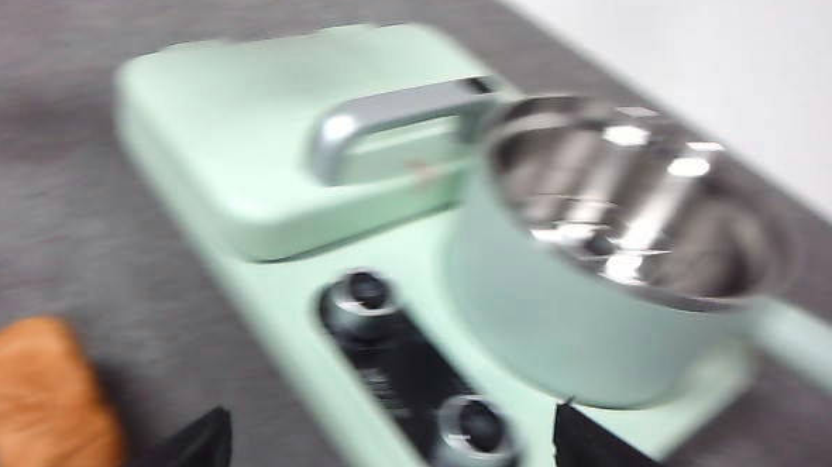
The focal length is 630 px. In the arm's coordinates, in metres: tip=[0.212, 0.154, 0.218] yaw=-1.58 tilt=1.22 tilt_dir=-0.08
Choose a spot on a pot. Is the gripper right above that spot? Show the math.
Pot: at (622, 240)
Where the gripper would land: below the picture
Gap right in the picture ≈ 0.156 m
Gap up in the picture ≈ 0.218 m
Picture right, in the arm's axes = (cos(yaw), sin(yaw)) = (cos(-1.58), sin(-1.58)) = (-0.009, -1.000)
Picture up, in the arm's axes = (-sin(yaw), cos(yaw)) = (1.000, -0.009)
Move = gap right · picture right + gap up · picture up = 0.156 · (-0.009, -1.000) + 0.218 · (1.000, -0.009) = (0.217, -0.158) m
Target = tip + move = (0.212, 0.154) + (0.217, -0.158) = (0.429, -0.004) m
Length of the move = √(0.217² + (-0.158)²) = 0.268 m
Lined up (within 0.02 m)? 0.268 ≥ 0.02, so no
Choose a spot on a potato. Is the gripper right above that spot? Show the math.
Potato: at (41, 411)
Where the gripper would land: below the picture
Gap right in the picture ≈ -0.122 m
Gap up in the picture ≈ 0.092 m
Picture right, in the arm's axes = (cos(yaw), sin(yaw)) = (cos(-1.58), sin(-1.58)) = (-0.009, -1.000)
Picture up, in the arm's axes = (-sin(yaw), cos(yaw)) = (1.000, -0.009)
Move = gap right · picture right + gap up · picture up = -0.122 · (-0.009, -1.000) + 0.092 · (1.000, -0.009) = (0.093, 0.121) m
Target = tip + move = (0.212, 0.154) + (0.093, 0.121) = (0.305, 0.275) m
Length of the move = √(0.093² + 0.121²) = 0.153 m
Lined up (within 0.02 m)? 0.153 ≥ 0.02, so no
